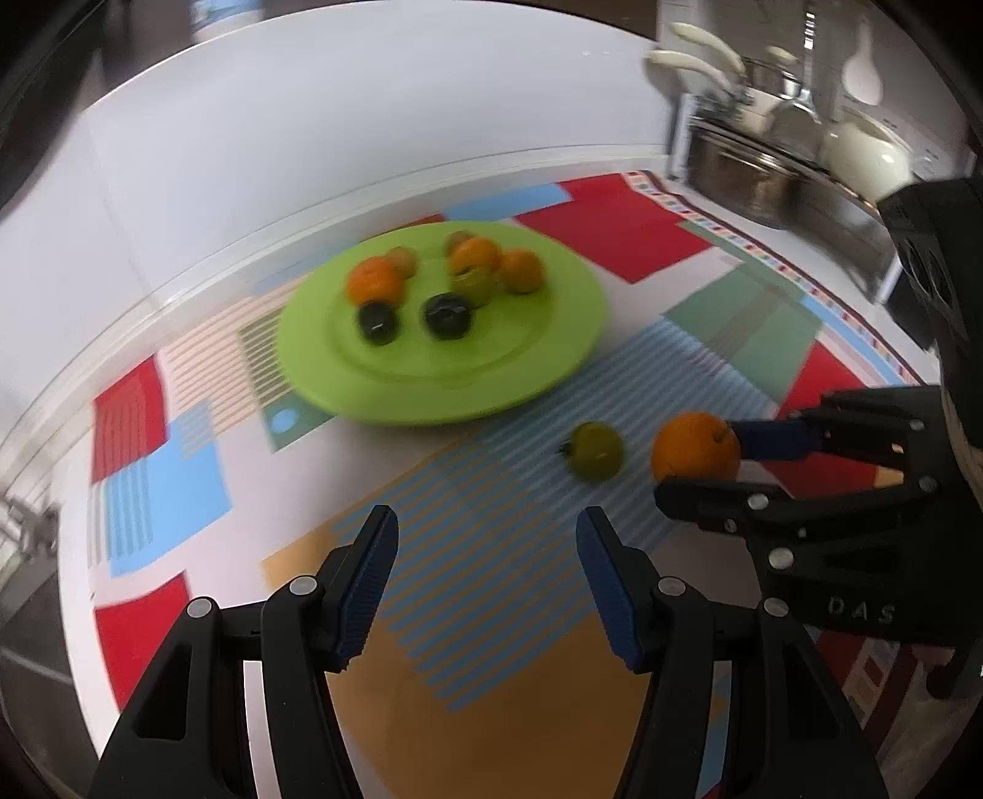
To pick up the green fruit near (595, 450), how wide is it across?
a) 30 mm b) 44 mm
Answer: a
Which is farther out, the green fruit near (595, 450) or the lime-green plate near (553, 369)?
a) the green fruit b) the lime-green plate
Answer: b
